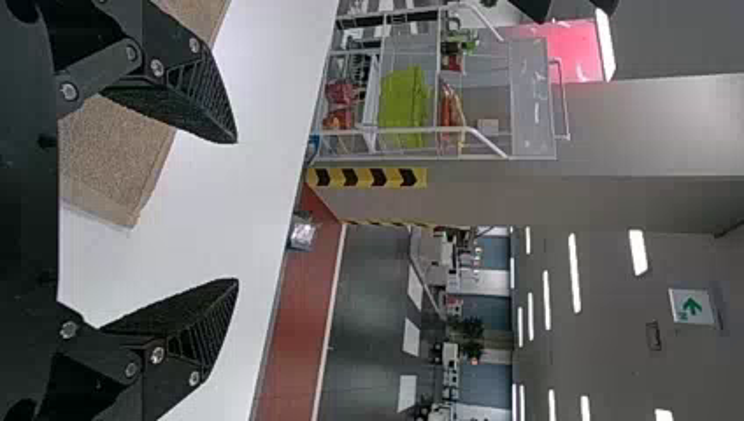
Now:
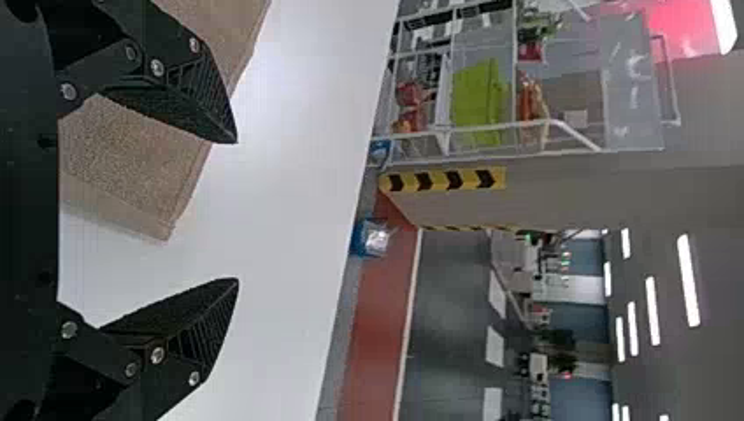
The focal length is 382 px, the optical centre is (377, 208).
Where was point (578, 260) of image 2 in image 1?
[487, 255]
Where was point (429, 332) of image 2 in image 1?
[350, 324]
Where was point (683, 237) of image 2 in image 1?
[571, 236]
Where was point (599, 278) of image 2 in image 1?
[505, 271]
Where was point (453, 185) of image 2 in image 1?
[377, 182]
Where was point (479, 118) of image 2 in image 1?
[404, 121]
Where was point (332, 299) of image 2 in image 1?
[271, 284]
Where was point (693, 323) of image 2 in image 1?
[577, 310]
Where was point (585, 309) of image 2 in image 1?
[492, 300]
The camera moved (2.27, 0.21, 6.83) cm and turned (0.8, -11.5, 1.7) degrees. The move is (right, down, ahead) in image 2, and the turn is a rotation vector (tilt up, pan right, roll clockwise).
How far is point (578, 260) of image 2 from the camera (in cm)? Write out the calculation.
Same point in image 1: (487, 255)
Lens distortion: small
Corrected for the turn = (487, 255) rotated by (-0.8, 11.5, -1.7) degrees = (578, 260)
Shift in x = 578 - 578 = 0 px, too small to triangulate
Depth ≈ 1044.8 cm
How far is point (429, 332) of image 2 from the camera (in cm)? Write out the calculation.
Same point in image 1: (350, 324)
Lens distortion: small
Corrected for the turn = (350, 324) rotated by (-0.8, 11.5, -1.7) degrees = (431, 330)
Shift in x = 431 - 429 = 2 px, too small to triangulate
Depth ≈ 351.0 cm
